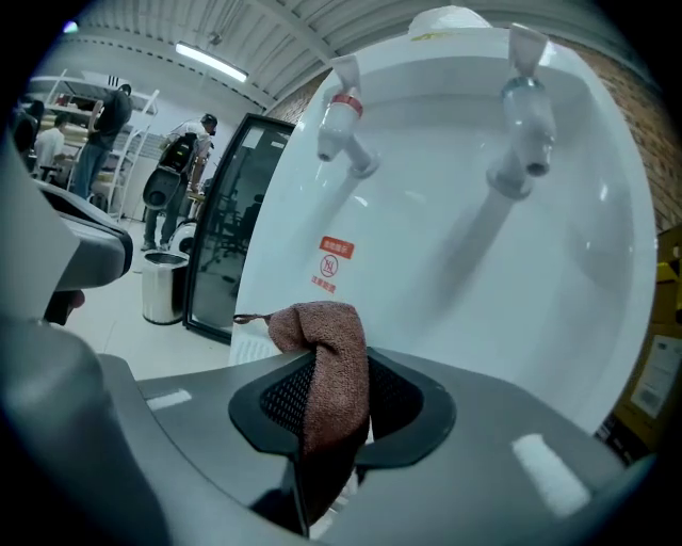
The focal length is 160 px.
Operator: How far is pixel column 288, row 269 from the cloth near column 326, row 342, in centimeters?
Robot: Around 9.0 centimeters.
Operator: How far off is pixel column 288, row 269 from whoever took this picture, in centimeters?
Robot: Around 15.4 centimeters.
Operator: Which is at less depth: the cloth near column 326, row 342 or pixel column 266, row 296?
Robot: The cloth near column 326, row 342.
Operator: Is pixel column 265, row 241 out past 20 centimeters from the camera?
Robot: No.
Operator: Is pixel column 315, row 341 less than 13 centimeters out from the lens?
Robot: Yes.
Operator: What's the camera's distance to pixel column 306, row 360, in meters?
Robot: Around 0.082 meters.
